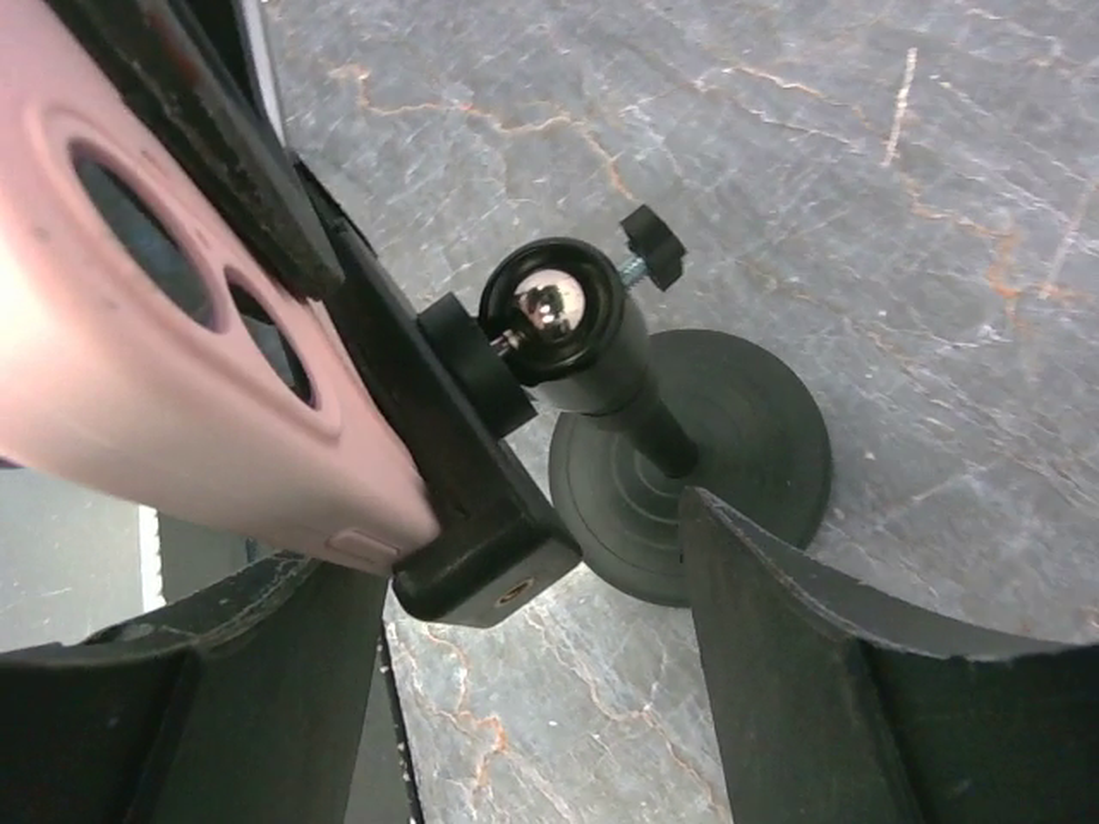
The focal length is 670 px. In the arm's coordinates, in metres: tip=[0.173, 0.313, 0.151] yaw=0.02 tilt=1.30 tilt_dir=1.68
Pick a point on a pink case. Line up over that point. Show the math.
Pink case: at (143, 404)
Spot straight below the gripper: (538, 507)
Error right in the picture ≈ 0.009 m, ignoring height (the point only appears left of the landing spot because of the viewpoint)
Error up in the picture ≈ -0.024 m, ignoring height (the point only appears above the landing spot because of the viewpoint)
Picture right, in the arm's axes = (cos(yaw), sin(yaw)) = (cos(0.02), sin(0.02)) = (1.000, 0.020)
Picture up, in the arm's axes = (-sin(yaw), cos(yaw)) = (-0.020, 1.000)
Move = error right · picture right + error up · picture up = 0.009 · (1.000, 0.020) + (-0.024) · (-0.020, 1.000) = (0.009, -0.024) m
New position = tip + move = (0.173, 0.313) + (0.009, -0.024) = (0.182, 0.289) m
Distance to move = √(0.009² + (-0.024)²) = 0.026 m
Lined up before moving (within 0.02 m)? 0.026 ≥ 0.02, so no
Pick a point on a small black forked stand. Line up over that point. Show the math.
Small black forked stand: at (761, 450)
Spot straight below the gripper: (538, 507)
Error right in the picture ≈ 0.052 m
Error up in the picture ≈ 0.052 m
Picture right, in the arm's axes = (cos(yaw), sin(yaw)) = (cos(0.02), sin(0.02)) = (1.000, 0.020)
Picture up, in the arm's axes = (-sin(yaw), cos(yaw)) = (-0.020, 1.000)
Move = error right · picture right + error up · picture up = 0.052 · (1.000, 0.020) + 0.052 · (-0.020, 1.000) = (0.051, 0.053) m
New position = tip + move = (0.173, 0.313) + (0.051, 0.053) = (0.224, 0.366) m
Distance to move = √(0.051² + 0.053²) = 0.074 m
Lined up before moving (within 0.02 m)? 0.074 ≥ 0.02, so no
